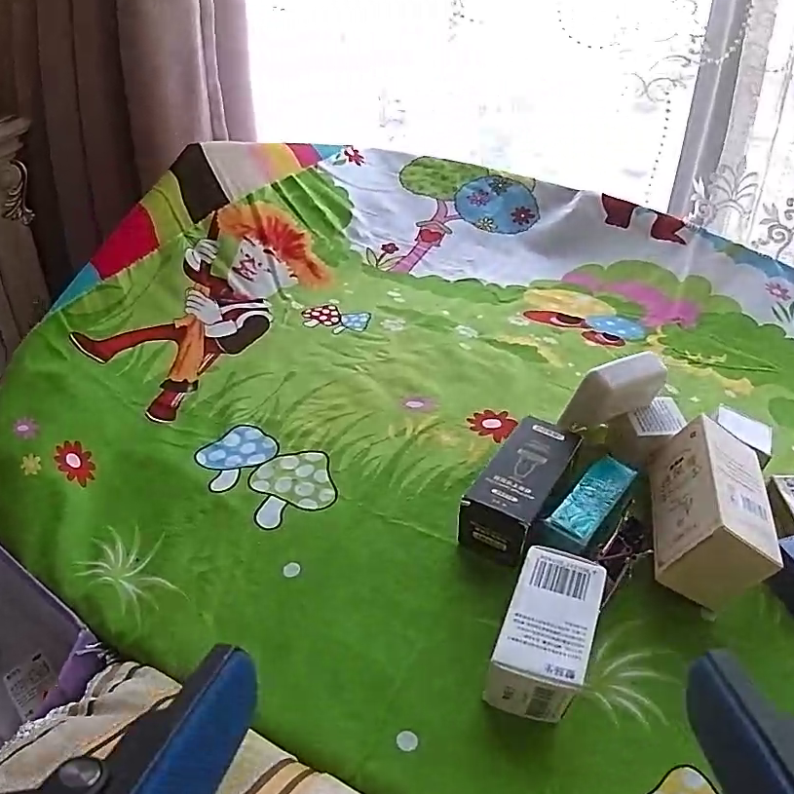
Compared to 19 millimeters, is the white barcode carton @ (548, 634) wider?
Yes

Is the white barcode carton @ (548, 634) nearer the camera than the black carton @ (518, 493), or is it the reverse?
white barcode carton

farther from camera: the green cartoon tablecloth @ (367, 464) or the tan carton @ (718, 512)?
green cartoon tablecloth

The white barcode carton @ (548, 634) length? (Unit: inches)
3.2

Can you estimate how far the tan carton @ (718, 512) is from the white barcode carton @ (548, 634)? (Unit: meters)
0.105

